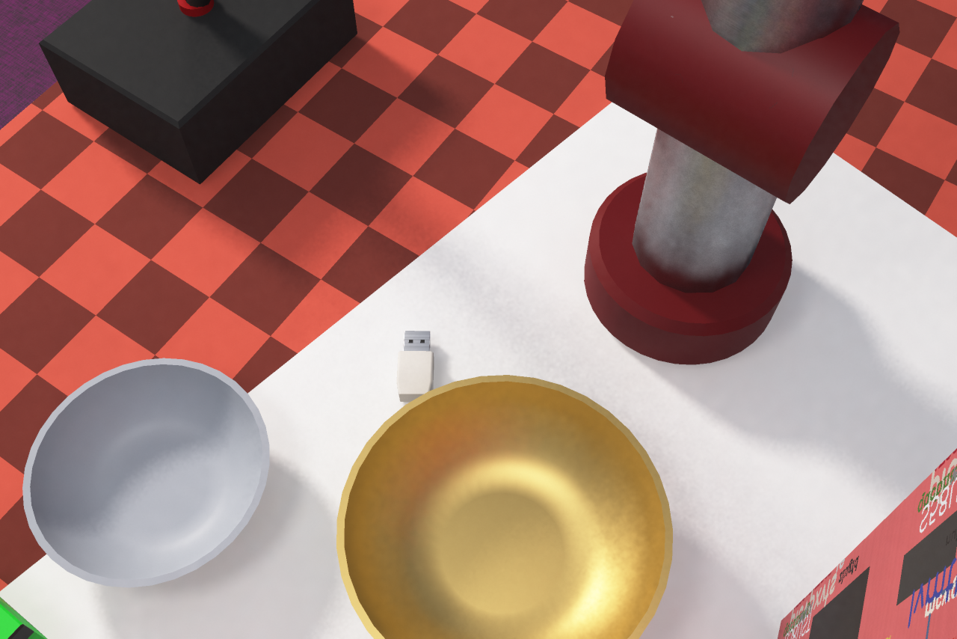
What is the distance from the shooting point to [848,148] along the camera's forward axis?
1.793 ft

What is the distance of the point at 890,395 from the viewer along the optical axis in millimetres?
474

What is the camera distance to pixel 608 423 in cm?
42.8

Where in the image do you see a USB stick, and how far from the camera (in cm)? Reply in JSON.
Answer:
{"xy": [415, 366], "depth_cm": 46.9}

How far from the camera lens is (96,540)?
16.96 inches

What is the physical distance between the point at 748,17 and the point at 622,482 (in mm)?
192

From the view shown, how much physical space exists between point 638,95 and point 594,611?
20.0 cm

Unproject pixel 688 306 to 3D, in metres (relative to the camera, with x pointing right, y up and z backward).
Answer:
(0.091, 0.006, -0.456)

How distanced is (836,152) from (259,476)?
1.101 ft

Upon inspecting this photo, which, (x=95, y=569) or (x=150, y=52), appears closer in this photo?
(x=95, y=569)

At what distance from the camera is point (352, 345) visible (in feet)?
1.594

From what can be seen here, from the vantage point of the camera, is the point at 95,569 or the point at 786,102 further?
the point at 95,569

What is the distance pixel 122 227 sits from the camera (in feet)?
1.708

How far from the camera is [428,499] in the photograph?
1.451 ft

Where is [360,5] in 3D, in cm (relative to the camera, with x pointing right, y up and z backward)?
(-6.7, 17.9, -59.7)

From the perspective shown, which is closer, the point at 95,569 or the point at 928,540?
the point at 928,540

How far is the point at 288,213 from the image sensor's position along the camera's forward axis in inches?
20.67

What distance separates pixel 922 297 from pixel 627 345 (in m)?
0.146
